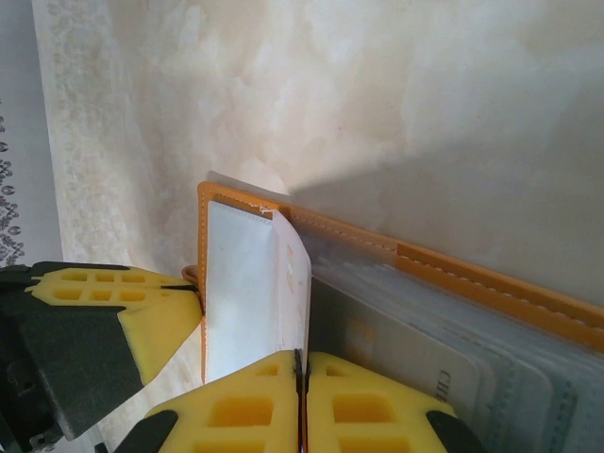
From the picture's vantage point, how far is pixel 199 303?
17.5 centimetres

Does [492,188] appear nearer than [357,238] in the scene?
Yes

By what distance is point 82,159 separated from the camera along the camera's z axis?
0.331 metres

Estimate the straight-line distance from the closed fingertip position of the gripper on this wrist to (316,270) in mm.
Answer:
28

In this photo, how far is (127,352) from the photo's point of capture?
14.4 centimetres

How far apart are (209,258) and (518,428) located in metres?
0.123

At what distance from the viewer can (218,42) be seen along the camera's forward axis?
141 millimetres

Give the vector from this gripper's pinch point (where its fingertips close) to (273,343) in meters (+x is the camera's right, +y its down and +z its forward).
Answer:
(-0.011, 0.003, 0.035)

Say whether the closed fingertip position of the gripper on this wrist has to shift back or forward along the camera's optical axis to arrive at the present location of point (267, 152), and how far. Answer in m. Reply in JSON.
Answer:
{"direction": "forward", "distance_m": 0.035}

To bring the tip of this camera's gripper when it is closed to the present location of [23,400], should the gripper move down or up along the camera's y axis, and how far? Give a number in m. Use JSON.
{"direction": "down", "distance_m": 0.030}

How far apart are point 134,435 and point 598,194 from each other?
85 millimetres

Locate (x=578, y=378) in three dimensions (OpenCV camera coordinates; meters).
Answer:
(0.046, 0.025, 0.061)

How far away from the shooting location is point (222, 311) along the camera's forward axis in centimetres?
15.6

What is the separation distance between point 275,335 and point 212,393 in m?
0.057

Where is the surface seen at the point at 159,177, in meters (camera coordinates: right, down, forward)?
(-0.078, -0.029, 0.203)

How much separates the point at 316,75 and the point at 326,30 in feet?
0.039

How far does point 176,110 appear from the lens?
17.5cm

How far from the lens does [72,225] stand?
411 mm

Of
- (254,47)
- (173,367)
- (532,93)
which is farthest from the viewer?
(173,367)

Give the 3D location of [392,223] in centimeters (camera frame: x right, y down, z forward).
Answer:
(2.3, -0.2, 9.4)

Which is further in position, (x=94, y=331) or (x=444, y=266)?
(x=94, y=331)

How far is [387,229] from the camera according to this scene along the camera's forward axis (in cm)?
9.6

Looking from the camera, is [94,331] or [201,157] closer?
[94,331]

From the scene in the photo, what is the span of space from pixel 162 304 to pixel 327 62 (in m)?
0.113

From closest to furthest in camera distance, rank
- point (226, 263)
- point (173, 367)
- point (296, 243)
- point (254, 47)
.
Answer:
point (296, 243) < point (254, 47) < point (226, 263) < point (173, 367)

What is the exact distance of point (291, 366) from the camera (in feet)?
0.264

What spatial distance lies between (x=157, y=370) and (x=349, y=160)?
11.8cm
